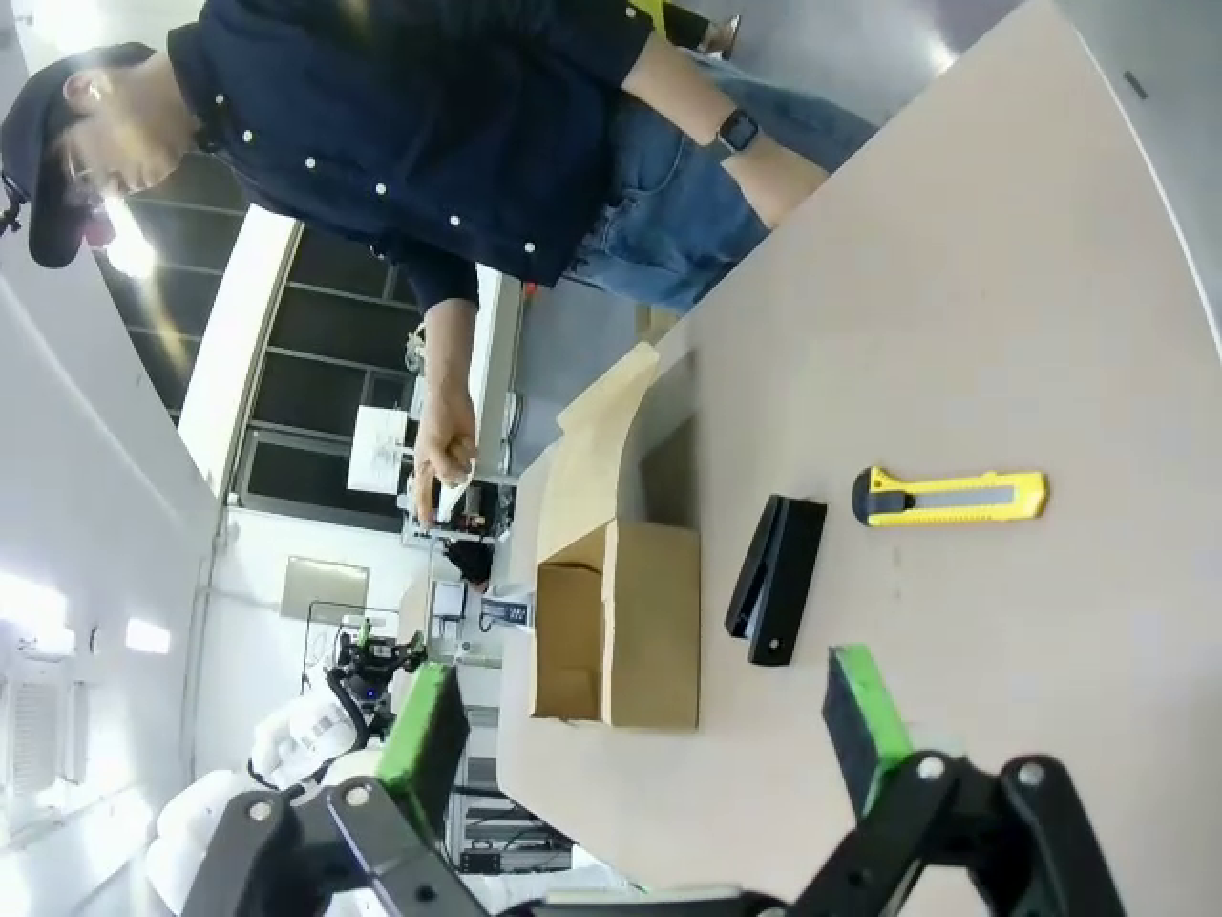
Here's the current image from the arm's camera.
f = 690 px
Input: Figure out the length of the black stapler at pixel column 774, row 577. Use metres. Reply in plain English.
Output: I make the black stapler at pixel column 774, row 577 about 0.120 meters.
